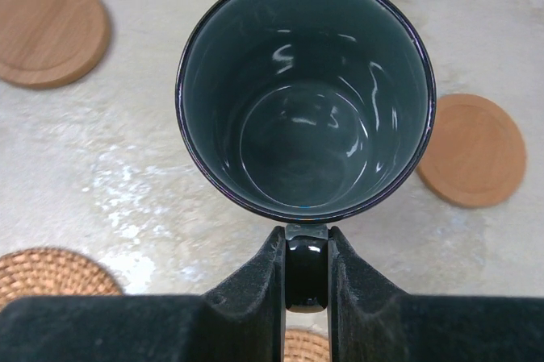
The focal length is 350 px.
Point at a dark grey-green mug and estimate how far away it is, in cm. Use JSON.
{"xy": [305, 83], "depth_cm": 17.0}
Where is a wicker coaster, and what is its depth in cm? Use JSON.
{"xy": [36, 272], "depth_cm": 21.3}
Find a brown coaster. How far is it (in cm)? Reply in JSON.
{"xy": [471, 165], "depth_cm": 25.8}
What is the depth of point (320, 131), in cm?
17.6
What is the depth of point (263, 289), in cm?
8.1
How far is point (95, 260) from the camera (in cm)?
22.2
